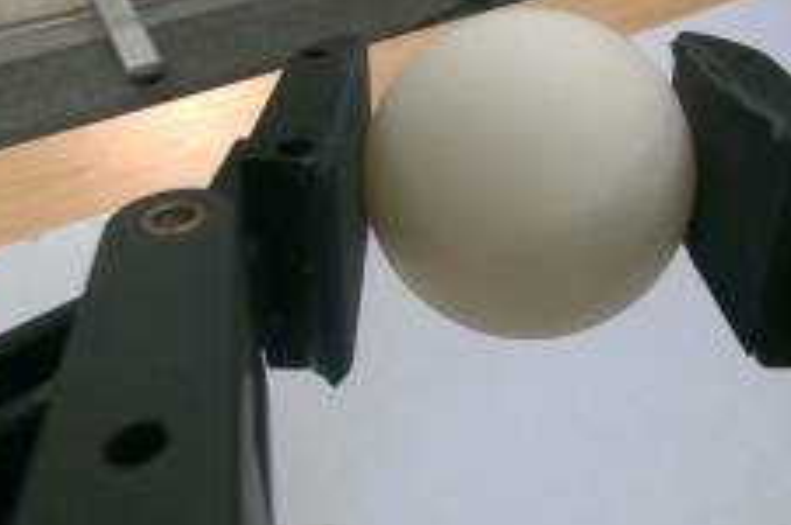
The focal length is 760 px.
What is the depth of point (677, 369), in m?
0.352
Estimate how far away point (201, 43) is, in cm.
171.5
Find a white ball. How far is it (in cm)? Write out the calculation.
Pixel: (530, 148)
Endpoints: (369, 153), (692, 194)
Size in the image = sqrt((692 - 369)**2 + (194 - 153)**2) = 326 px
True size ~ 4.4 cm
Distance = focal length * true size / size in the image = 760 * 4.4 / 326 = 10.3 cm
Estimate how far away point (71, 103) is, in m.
1.522
